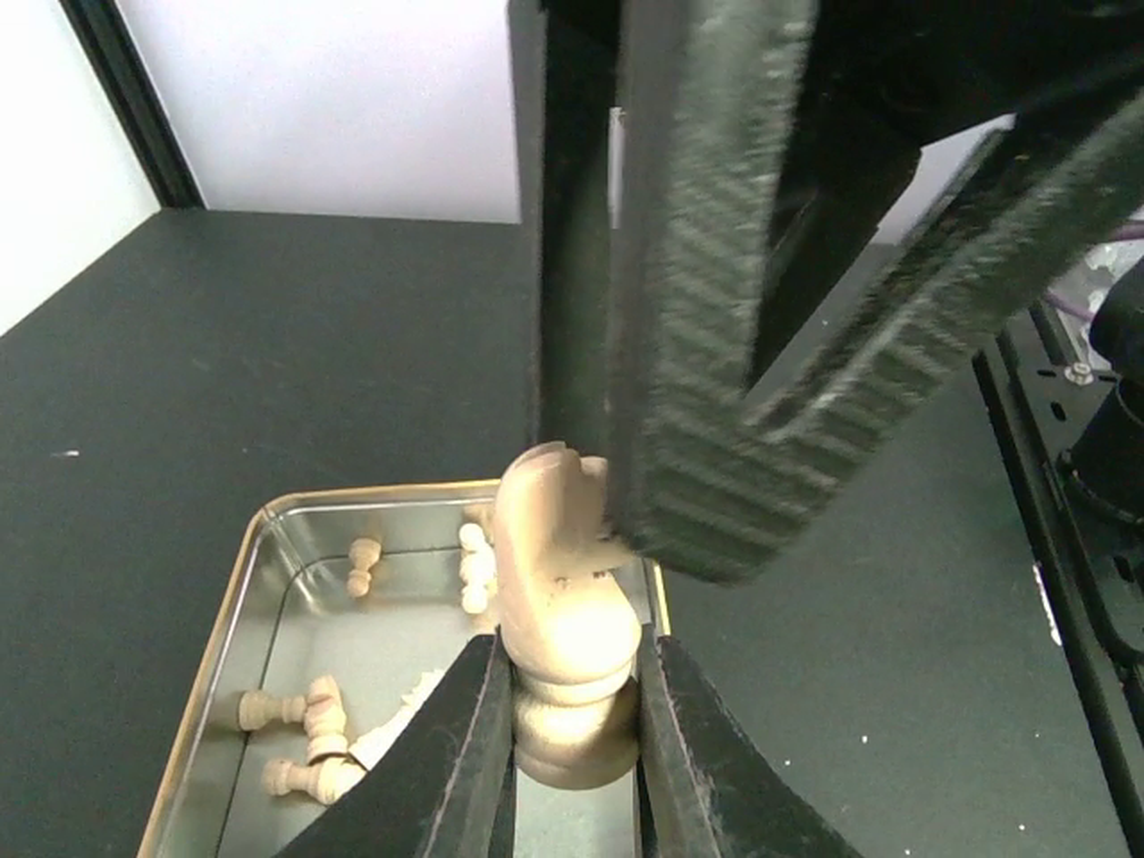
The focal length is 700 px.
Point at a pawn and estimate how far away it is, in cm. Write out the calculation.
Pixel: (363, 549)
Edges: (362, 596), (366, 539)
Apparent span = sqrt((366 - 362)**2 + (596 - 539)**2) = 57 px
True span ~ 2.8 cm
Depth = focal length * true span / apparent span = 700 * 2.8 / 57 = 34.4 cm
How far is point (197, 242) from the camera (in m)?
0.62
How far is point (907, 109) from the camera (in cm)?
10.4
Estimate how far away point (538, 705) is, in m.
0.07
